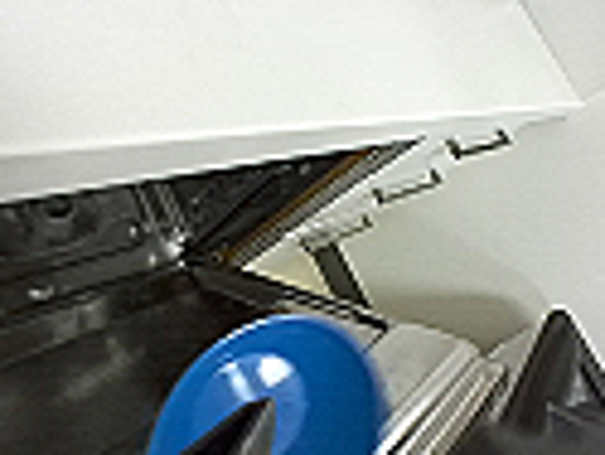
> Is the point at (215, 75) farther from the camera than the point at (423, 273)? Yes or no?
No.
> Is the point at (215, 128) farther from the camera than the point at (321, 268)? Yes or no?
No.
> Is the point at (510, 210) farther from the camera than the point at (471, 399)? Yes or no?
Yes.
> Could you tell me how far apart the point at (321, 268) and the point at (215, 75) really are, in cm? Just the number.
122.9
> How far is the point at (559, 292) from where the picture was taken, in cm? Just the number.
95.2
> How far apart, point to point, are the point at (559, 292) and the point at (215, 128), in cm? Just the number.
96.7
